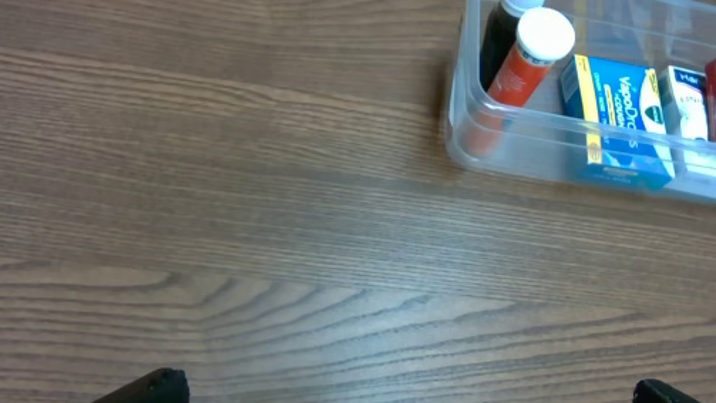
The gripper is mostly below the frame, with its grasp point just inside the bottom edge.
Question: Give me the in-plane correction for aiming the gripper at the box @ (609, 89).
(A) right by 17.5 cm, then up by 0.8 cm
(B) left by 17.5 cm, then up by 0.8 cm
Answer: (A) right by 17.5 cm, then up by 0.8 cm

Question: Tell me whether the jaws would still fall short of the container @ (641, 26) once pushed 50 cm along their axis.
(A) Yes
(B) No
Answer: (B) No

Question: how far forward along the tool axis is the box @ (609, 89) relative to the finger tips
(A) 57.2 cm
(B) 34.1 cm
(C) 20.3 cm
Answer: (B) 34.1 cm

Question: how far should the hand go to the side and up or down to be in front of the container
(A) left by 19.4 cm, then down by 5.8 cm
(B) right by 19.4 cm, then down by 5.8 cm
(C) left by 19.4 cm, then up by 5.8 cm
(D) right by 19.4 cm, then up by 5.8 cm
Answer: (D) right by 19.4 cm, then up by 5.8 cm

